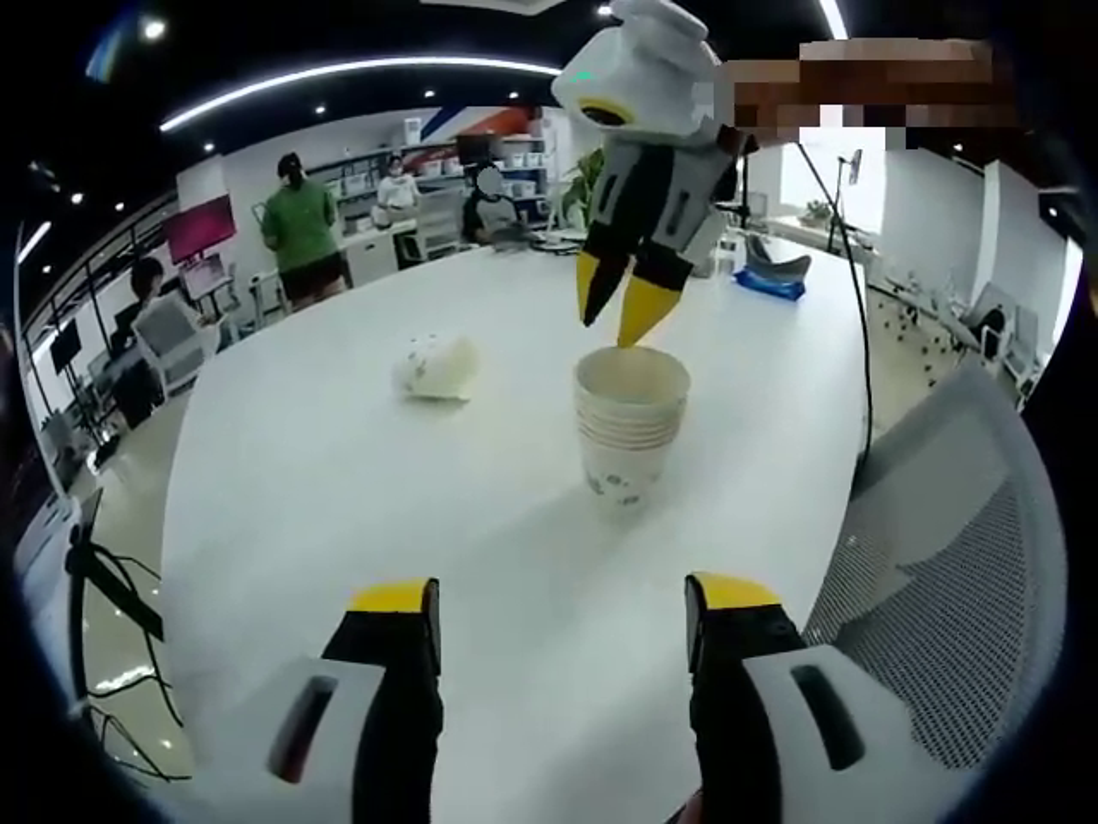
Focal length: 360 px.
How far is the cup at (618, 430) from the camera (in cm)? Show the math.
Real size ~ 6.3 cm
Edges: (579, 430), (678, 430)
Size in the image = 678 - 579 = 99 px
Depth = focal length * real size / size in the image = 360 * 6.3 / 99 = 22.9 cm
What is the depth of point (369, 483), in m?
0.31
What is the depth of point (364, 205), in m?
3.63
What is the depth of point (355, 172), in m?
3.35
